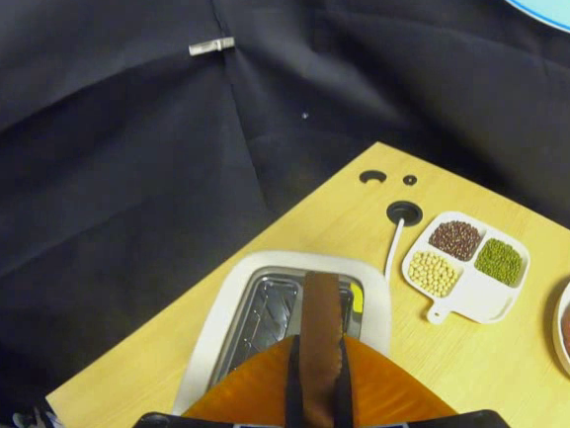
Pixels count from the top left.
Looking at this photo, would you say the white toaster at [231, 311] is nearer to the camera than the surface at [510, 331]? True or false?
true
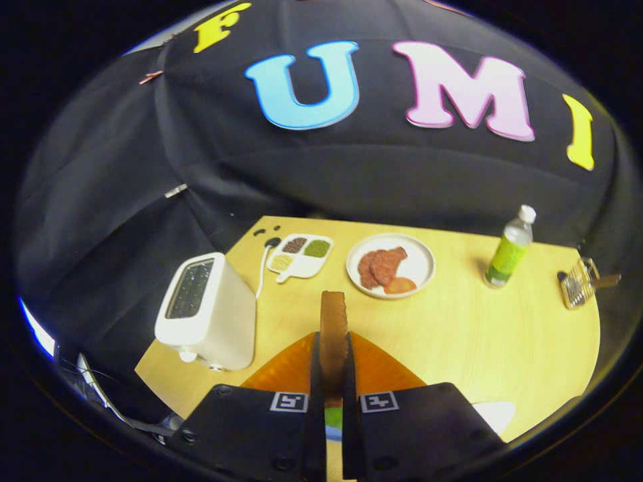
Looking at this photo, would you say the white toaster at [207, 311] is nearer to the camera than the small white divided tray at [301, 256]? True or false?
true
